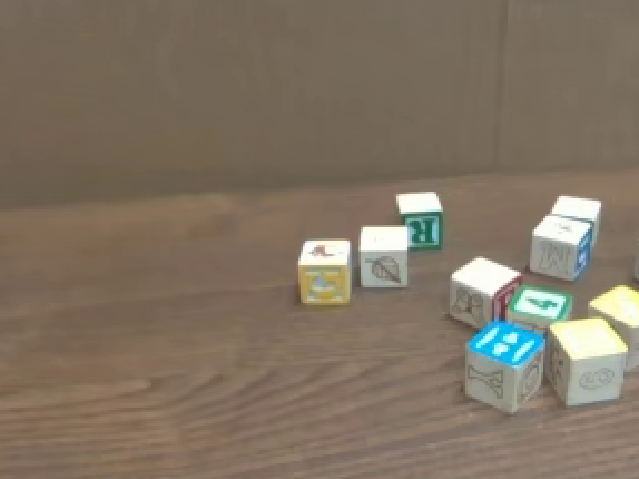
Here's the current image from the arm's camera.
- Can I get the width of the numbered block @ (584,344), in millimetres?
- 36mm.
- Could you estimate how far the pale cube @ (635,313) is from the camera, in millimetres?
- 382mm.
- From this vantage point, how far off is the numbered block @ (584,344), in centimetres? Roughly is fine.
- 36cm.
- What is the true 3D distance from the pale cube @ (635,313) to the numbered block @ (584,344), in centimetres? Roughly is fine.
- 4cm.
